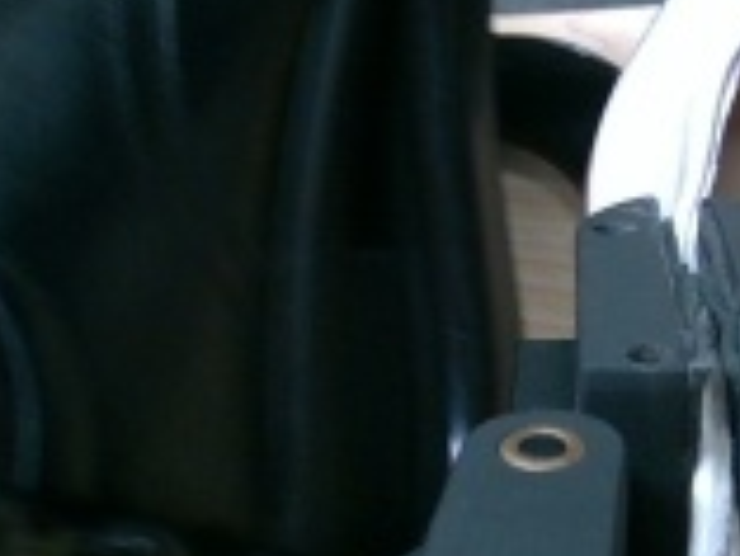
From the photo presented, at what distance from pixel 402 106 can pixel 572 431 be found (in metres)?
0.15

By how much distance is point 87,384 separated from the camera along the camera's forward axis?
0.587 feet

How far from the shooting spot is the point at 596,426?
7.4 cm

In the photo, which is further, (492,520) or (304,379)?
(304,379)

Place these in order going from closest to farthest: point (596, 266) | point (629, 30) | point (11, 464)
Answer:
point (596, 266)
point (11, 464)
point (629, 30)

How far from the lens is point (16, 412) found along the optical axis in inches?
6.90

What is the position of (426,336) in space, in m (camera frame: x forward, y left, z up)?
(0.217, -0.013, -0.012)

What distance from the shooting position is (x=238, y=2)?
7.79 inches

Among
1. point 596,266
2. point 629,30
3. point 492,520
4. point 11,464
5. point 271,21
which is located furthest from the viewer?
point 629,30

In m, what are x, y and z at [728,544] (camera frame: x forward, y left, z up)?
(0.079, -0.029, -0.022)

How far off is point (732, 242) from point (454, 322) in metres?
0.12

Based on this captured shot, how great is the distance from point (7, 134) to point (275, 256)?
0.165 ft

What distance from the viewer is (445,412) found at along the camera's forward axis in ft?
0.70

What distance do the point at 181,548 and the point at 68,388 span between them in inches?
1.31

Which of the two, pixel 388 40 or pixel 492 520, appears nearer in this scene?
pixel 492 520

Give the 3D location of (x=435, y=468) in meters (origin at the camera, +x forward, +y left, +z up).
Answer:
(0.215, -0.014, -0.039)

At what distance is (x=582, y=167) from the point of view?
371 mm

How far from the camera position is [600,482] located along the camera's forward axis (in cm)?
6.8

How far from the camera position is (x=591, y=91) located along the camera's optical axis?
375mm

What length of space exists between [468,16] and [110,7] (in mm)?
70

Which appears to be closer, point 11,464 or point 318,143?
point 11,464

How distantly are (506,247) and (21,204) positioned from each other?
3.62 inches

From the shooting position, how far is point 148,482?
0.606 ft
